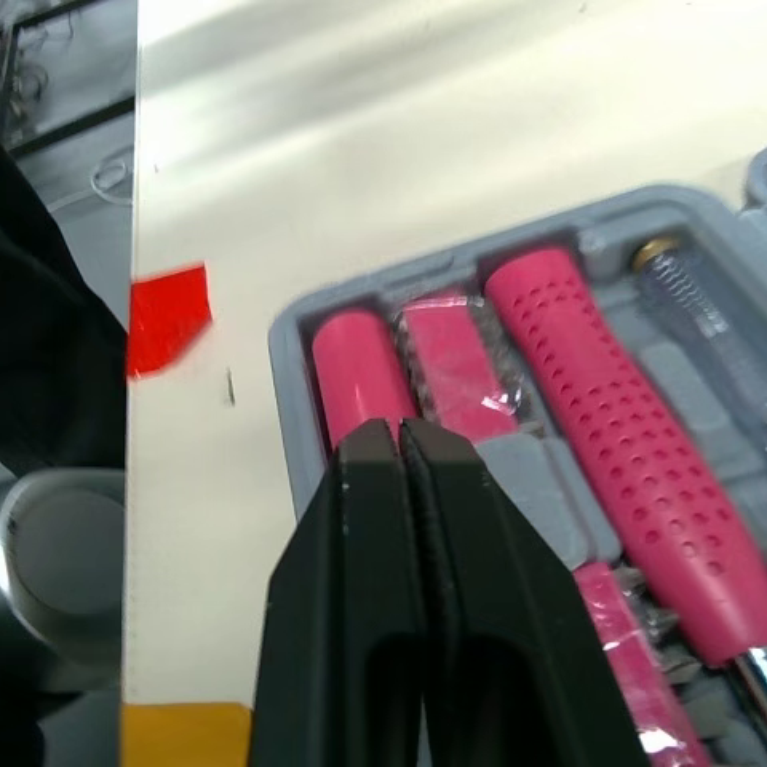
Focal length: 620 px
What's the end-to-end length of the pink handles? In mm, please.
approx. 94 millimetres
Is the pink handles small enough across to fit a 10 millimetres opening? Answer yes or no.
no
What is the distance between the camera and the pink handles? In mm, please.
approx. 128 millimetres
